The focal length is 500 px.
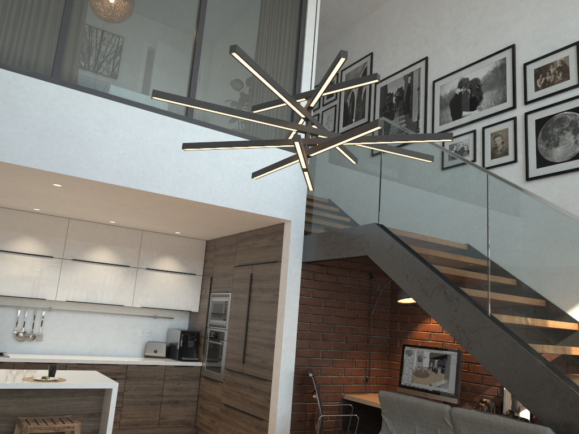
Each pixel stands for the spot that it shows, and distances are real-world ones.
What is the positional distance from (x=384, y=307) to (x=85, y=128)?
3.49m

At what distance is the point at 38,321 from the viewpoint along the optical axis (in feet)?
19.0

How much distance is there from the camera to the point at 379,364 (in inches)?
211

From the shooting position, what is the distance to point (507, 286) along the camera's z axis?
3097 millimetres

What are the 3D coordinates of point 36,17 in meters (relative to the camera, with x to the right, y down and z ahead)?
(-2.01, -1.58, 3.98)

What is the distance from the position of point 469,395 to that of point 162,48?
417 cm

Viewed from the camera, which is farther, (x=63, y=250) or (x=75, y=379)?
(x=63, y=250)

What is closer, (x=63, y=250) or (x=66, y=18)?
(x=66, y=18)

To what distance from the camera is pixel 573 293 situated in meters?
2.76

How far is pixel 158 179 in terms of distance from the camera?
14.1 ft

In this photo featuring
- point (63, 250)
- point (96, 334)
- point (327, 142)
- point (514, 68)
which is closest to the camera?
point (327, 142)

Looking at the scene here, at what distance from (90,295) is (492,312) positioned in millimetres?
4484

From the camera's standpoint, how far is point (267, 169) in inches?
85.4

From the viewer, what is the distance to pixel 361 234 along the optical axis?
14.1 ft

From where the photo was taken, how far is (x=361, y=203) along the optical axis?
14.5 ft

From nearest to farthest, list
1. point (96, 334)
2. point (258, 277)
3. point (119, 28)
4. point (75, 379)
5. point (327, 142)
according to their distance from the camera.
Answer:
point (327, 142) → point (75, 379) → point (119, 28) → point (258, 277) → point (96, 334)

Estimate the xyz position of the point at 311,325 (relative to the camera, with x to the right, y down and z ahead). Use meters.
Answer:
(0.21, 1.07, 4.94)

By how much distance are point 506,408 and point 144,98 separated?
4.04 meters

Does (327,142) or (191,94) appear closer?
(327,142)

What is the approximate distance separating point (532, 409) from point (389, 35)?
4.93 m

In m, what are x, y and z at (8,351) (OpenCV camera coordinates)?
(-3.13, 1.50, 5.58)

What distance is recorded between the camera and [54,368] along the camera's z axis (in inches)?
152

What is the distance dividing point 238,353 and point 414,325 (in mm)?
1898
